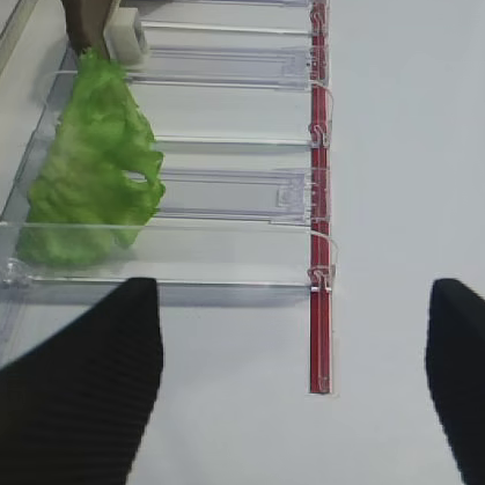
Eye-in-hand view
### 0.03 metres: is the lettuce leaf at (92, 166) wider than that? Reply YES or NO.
YES

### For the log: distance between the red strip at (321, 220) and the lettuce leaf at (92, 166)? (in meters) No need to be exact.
0.13 metres

